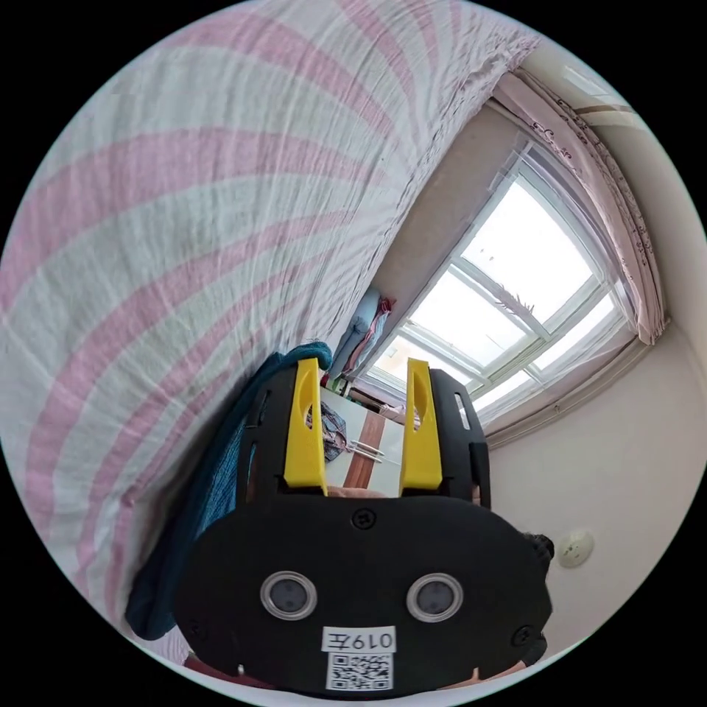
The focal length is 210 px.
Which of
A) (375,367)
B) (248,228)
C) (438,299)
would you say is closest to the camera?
(248,228)

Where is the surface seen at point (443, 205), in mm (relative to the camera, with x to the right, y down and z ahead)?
(593, -1059, 1121)

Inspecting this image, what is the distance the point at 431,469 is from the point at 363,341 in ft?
4.671

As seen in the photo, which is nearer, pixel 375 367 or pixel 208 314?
pixel 208 314

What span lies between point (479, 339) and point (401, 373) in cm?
126.3

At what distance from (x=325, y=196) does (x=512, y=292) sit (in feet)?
7.856

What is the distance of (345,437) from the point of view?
2.165 meters

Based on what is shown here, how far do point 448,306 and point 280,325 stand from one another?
7.615 feet

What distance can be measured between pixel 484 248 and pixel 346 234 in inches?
77.60

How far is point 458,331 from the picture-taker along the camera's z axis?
2389mm

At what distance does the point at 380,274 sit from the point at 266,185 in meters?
1.745

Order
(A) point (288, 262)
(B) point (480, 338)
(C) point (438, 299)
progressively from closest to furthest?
(A) point (288, 262) < (C) point (438, 299) < (B) point (480, 338)

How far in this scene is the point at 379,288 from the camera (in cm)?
176.7

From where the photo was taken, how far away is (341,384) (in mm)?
2710

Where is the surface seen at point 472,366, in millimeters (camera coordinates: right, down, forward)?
(1633, 107, 2681)

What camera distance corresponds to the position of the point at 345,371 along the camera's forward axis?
1775 mm

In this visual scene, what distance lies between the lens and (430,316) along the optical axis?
2308 mm

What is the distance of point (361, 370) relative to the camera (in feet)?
8.458

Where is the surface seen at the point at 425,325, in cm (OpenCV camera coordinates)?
(82.4, -41.2, 243.0)

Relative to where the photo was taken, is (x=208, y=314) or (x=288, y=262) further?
(x=288, y=262)

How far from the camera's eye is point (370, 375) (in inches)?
119.35

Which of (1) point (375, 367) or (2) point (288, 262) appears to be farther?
(1) point (375, 367)

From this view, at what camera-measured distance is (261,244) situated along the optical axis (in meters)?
0.084
